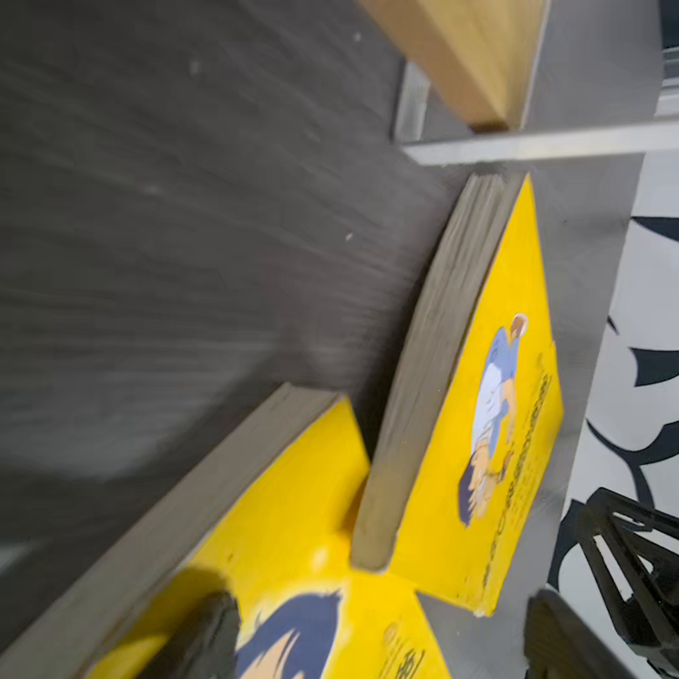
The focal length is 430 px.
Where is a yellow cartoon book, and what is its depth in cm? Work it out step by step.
Position in the image: (476, 409)
Endpoints: (420, 589), (535, 209)
Span in the image = sqrt((535 - 420)^2 + (589 - 209)^2) = 397 px
Actual span: about 14.4 cm
Distance from the camera = focal length * actual span / span in the image = 430 * 14.4 / 397 = 15.6 cm
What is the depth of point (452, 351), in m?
0.138
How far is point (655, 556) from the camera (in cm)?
27.6
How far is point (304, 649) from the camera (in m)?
0.121
